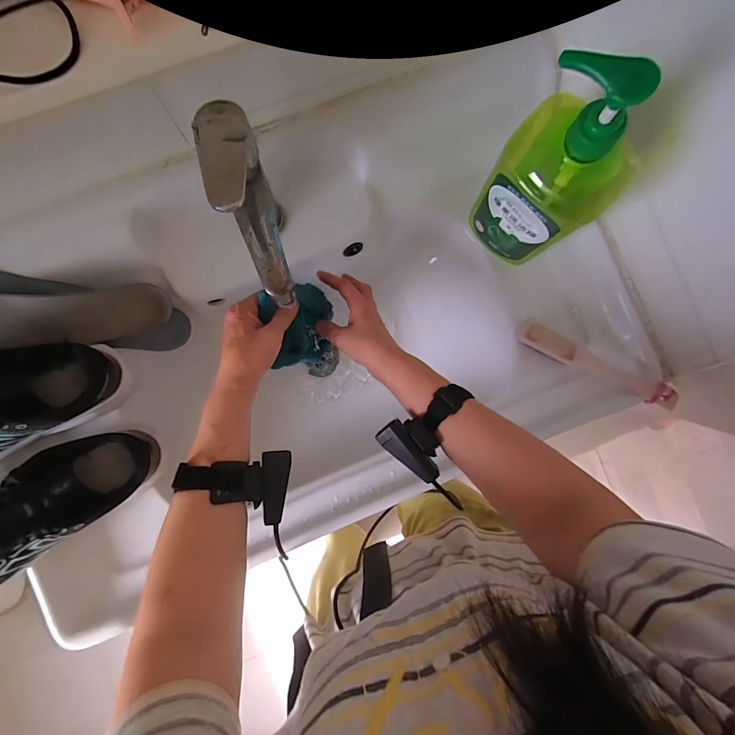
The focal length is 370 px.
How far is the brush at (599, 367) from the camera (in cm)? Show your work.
Edge pixels: (519, 328), (676, 402)
True size across the line of sight: about 22.7 cm
Apparent size = sqrt((676 - 519)^2 + (402 - 328)^2) = 174 px
Distance = focal length * true size / apparent size = 370 * 22.7 / 174 = 48.3 cm
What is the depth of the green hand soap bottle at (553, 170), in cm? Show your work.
Edge pixels: (634, 56), (508, 263)
True size across the line of sight: about 24.0 cm
Apparent size = sqrt((634 - 508)^2 + (263 - 56)^2) = 242 px
Distance = focal length * true size / apparent size = 370 * 24.0 / 242 = 36.7 cm
